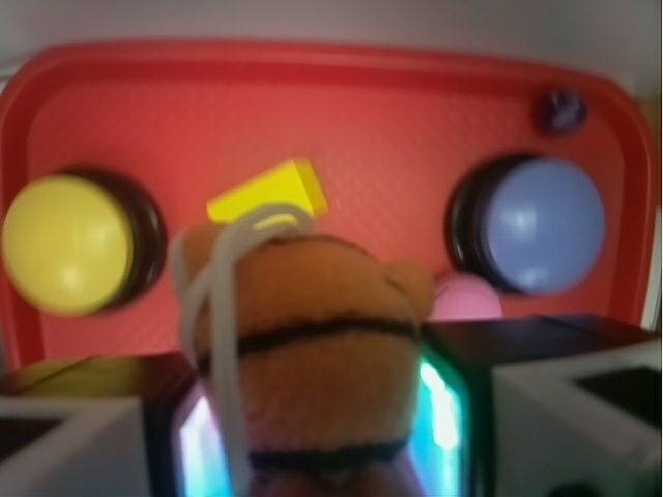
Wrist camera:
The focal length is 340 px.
Q: What distance separates the red tray @ column 415, row 115 from the camera in cm? Number only.
A: 19.2
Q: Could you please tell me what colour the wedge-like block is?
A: Bright yellow.
Q: Distance, the blue-topped button @ column 538, row 223 to the pink ball @ column 467, row 298 in cm? Number only.
A: 5.2
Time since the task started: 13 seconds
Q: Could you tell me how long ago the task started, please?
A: 13 seconds ago.
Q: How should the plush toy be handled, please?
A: Grip it gently around its body.
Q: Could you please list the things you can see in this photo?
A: I can see a tray holding two round-topped buttons, a block, a small dark object and a partly hidden pink item, with a striped plush toy between the gripper's jaws.
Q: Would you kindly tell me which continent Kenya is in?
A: Africa.
